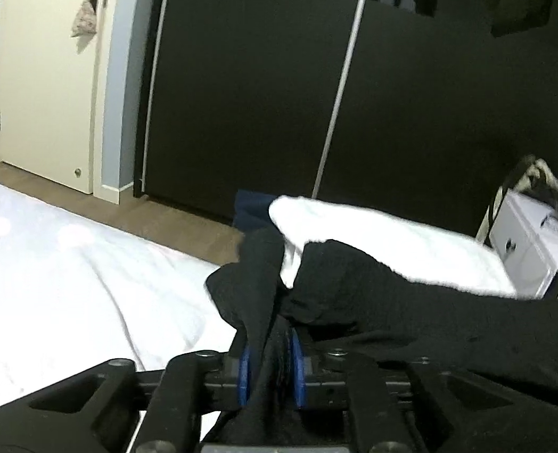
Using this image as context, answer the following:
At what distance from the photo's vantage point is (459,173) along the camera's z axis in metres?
1.186

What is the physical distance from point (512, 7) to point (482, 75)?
0.262m

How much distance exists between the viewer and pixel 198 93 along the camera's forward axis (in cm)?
137.5

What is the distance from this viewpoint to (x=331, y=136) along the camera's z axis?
1.286 meters

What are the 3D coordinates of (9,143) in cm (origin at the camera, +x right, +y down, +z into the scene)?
(-141.8, -45.0, 167.9)

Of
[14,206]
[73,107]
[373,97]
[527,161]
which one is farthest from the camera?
[73,107]

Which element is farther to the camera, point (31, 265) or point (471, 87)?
point (471, 87)

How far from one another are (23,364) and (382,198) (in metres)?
1.187

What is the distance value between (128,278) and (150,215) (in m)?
1.143

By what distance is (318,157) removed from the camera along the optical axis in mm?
1332

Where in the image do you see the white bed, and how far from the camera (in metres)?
(6,269), 0.440 metres

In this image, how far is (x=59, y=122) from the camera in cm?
153.0

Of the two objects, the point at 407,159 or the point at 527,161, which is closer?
the point at 527,161

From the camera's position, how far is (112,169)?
1.545m

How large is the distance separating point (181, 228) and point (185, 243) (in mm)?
112

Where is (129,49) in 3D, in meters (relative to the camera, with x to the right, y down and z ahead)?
(-0.567, -0.681, 1.312)

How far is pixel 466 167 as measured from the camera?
1173mm

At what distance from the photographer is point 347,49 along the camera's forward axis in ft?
3.795
